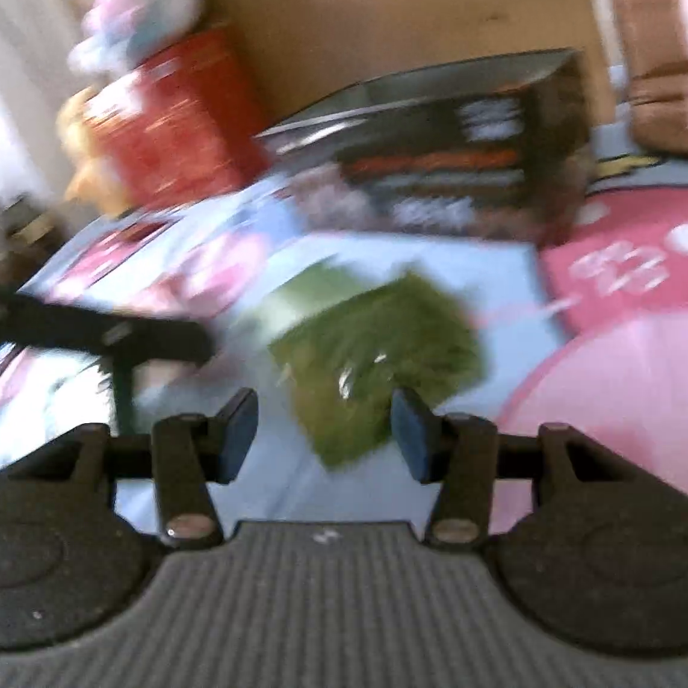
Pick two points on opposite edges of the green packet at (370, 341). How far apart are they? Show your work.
Physical span ≈ 8.4 cm
Edges: (289, 388), (449, 296)
Apparent span = √((449 - 289)² + (388 - 296)²) = 185 px
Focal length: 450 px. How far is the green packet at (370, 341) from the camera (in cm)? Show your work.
Distance from the camera = focal length × physical span / apparent span = 450 × 8.4 / 185 = 20.4 cm
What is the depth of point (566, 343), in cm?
16.3
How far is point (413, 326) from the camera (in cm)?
18.8
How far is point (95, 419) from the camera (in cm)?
25.2
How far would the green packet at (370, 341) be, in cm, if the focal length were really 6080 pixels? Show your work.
Distance from the camera = focal length × physical span / apparent span = 6080 × 8.4 / 185 = 276.1 cm
